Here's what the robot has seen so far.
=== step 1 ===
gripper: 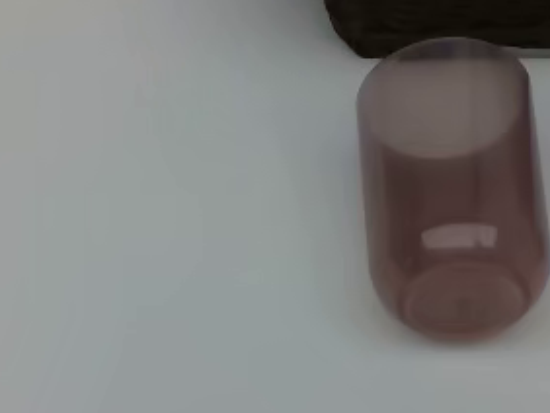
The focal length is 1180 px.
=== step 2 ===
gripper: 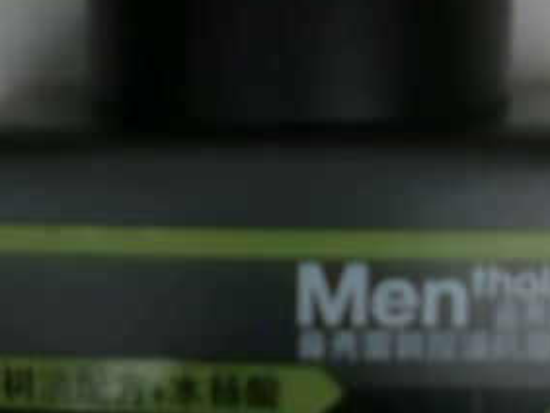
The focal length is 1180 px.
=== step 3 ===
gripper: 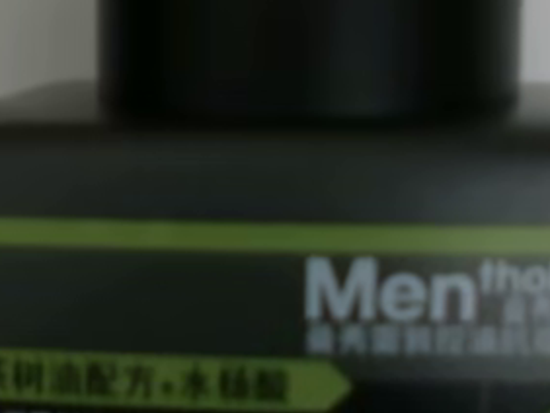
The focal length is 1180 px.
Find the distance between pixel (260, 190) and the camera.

Approximately 3.0 inches.

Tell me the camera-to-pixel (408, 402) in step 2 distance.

Approximately 2.8 inches.

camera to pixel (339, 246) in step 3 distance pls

Approximately 3.0 inches.

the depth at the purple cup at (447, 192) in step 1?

Approximately 15.7 inches.

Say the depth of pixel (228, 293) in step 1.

Approximately 17.3 inches.

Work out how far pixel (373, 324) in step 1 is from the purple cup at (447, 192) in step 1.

Approximately 2.4 inches.

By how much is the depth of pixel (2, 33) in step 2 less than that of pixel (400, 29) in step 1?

15.3 inches.

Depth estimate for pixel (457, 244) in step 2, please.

Approximately 2.8 inches.

